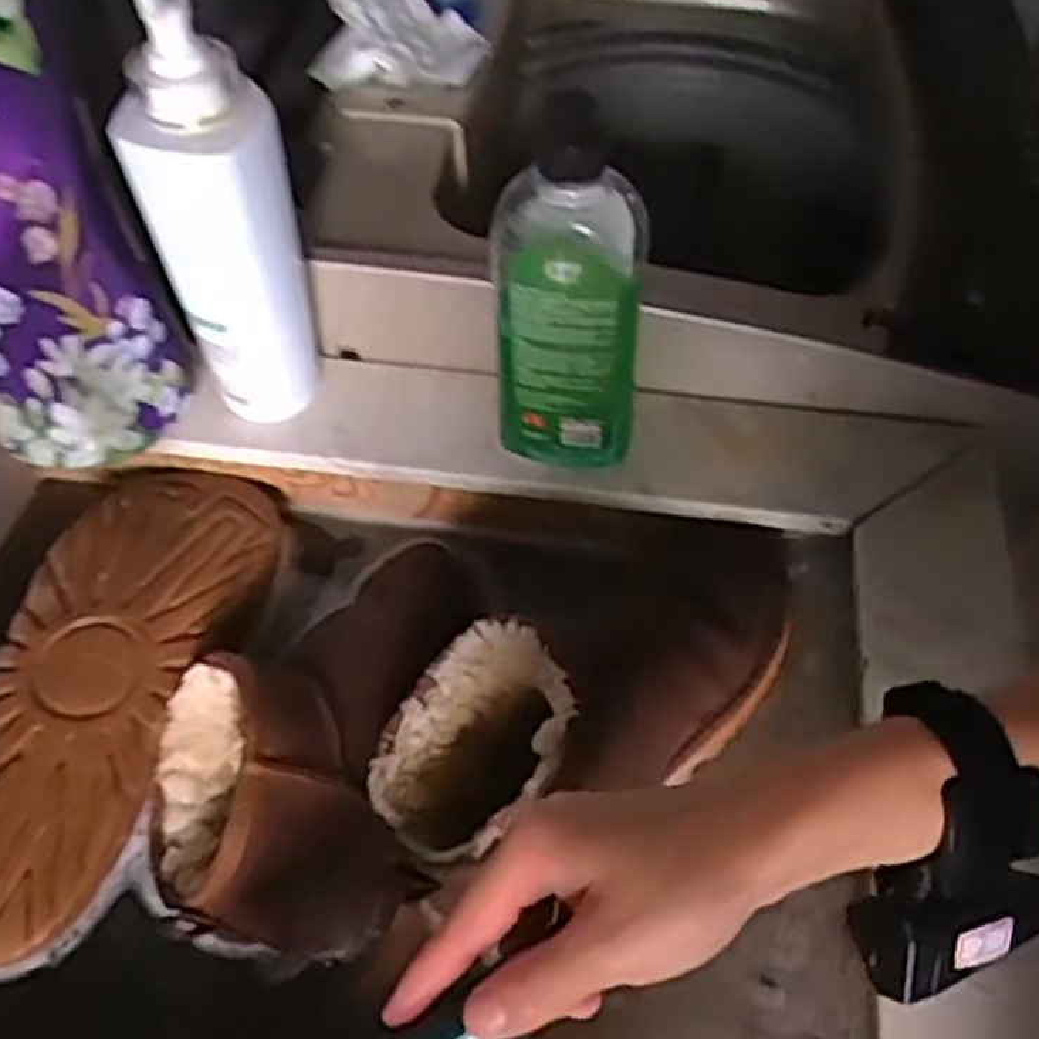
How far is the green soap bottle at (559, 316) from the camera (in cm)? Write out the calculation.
Edges: (606, 166), (579, 468)
Actual size ≈ 15.2 cm
Apparent size = √((606 − 579)² + (468 − 166)²) = 303 px
Focal length ≈ 1060 px
Distance = focal length × actual size ÷ apparent size = 1060 × 15.2 ÷ 303 = 53.2 cm
